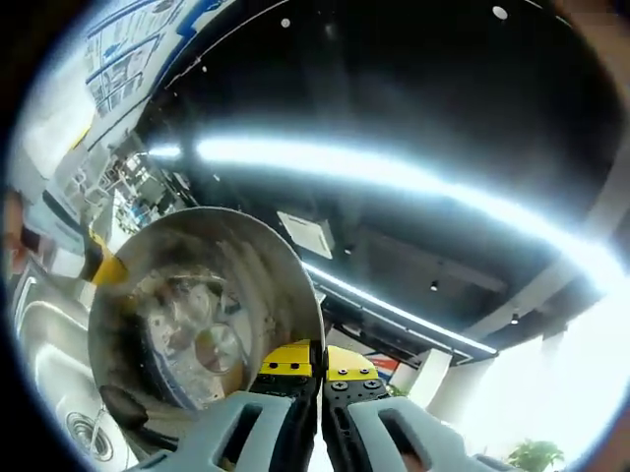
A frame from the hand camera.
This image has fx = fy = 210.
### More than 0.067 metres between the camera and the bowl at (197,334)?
yes

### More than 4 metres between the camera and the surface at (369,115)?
no

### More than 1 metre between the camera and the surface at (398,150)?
yes

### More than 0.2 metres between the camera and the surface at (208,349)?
no

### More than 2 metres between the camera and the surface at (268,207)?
yes

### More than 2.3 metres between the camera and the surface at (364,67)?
no

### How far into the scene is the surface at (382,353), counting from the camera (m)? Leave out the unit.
5.42

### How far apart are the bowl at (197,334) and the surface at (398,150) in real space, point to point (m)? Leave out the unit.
2.26

